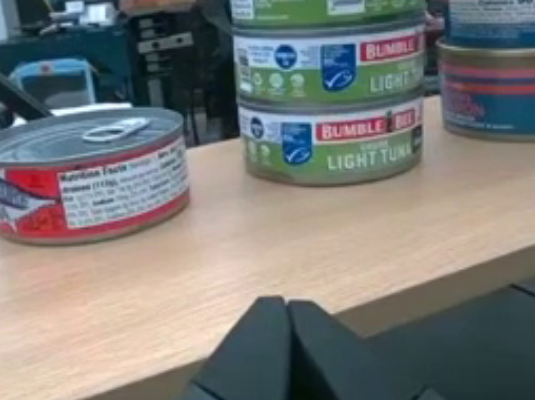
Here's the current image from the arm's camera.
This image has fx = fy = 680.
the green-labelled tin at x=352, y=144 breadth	31 millimetres
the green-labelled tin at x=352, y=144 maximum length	77 millimetres
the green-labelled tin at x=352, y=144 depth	280 millimetres
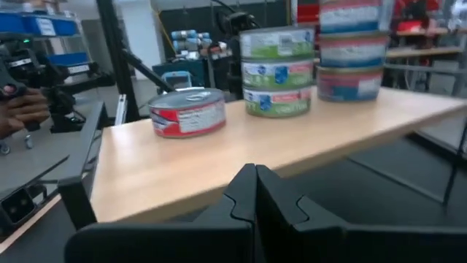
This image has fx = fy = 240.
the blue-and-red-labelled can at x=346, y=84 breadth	41 millimetres
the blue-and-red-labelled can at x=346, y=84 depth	295 millimetres
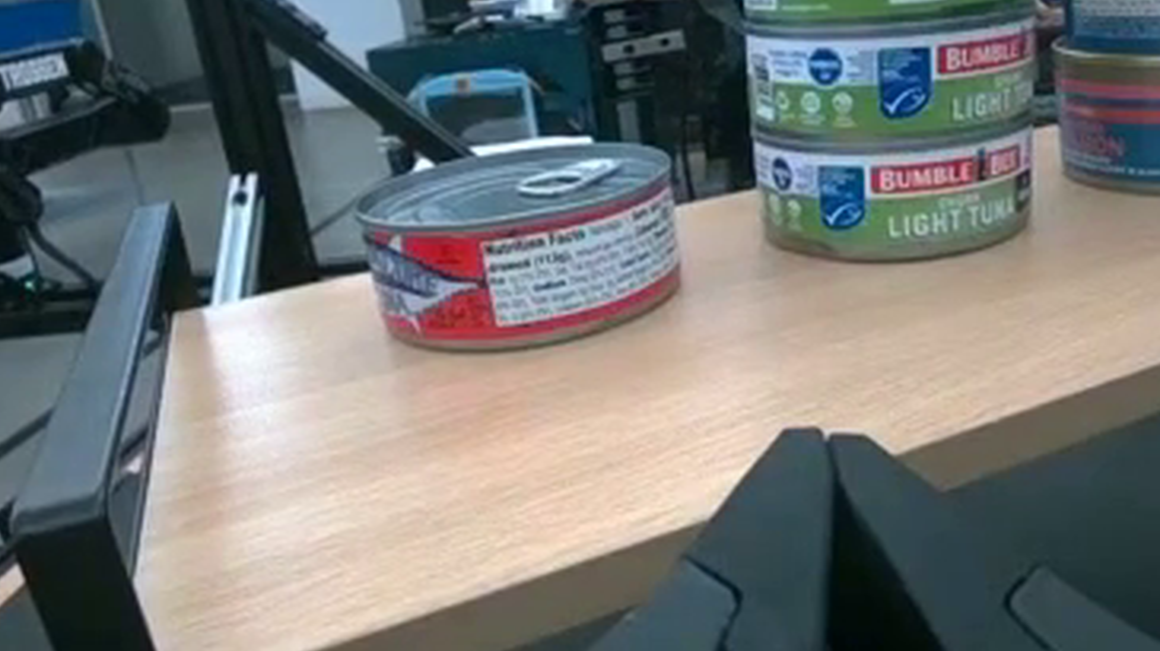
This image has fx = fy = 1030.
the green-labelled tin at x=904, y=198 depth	280 millimetres
